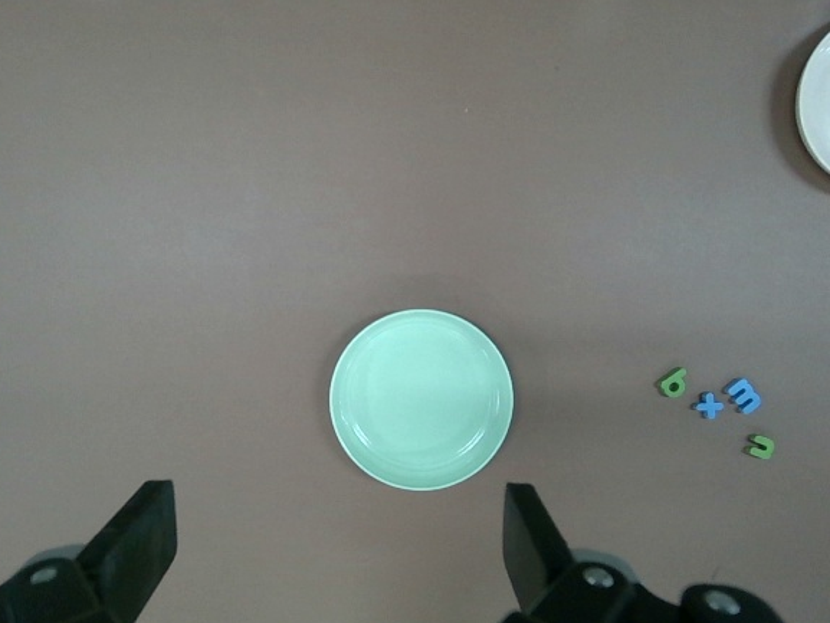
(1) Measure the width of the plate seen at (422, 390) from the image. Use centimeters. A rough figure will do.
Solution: 20
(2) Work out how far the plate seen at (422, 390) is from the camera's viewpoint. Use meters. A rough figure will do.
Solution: 0.63
